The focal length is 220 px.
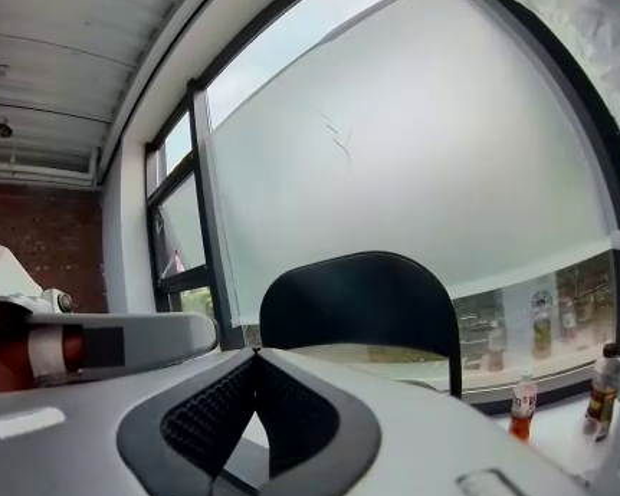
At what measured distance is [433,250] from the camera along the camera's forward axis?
679 mm

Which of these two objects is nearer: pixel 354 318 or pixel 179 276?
pixel 354 318

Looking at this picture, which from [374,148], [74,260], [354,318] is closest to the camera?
[354,318]

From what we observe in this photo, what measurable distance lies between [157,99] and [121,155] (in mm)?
681

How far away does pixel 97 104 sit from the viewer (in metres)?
1.186

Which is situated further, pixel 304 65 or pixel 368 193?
pixel 304 65

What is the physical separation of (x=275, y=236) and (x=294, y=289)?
539mm

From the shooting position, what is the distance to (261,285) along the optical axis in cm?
105.0

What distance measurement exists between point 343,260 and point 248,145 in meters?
0.944

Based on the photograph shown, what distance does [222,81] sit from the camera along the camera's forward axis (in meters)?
1.200

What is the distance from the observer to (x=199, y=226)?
1.321 m

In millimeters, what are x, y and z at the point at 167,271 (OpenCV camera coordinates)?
(-1186, 203, 1566)

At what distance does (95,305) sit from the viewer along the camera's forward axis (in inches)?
67.69

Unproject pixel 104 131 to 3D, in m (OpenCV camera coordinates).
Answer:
(-2.172, -1.315, 1.522)

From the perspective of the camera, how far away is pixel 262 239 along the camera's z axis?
103.7 centimetres

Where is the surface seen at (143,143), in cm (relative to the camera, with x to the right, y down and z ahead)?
(-164.9, -109.9, 165.8)

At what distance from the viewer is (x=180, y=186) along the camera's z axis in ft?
4.754

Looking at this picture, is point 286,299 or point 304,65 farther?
point 304,65

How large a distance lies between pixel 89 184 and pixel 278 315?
295.8cm

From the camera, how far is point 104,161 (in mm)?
1713

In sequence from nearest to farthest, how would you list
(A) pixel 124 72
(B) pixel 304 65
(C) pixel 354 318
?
(C) pixel 354 318 < (B) pixel 304 65 < (A) pixel 124 72

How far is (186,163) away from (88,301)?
82.90 inches

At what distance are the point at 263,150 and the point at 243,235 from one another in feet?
1.485
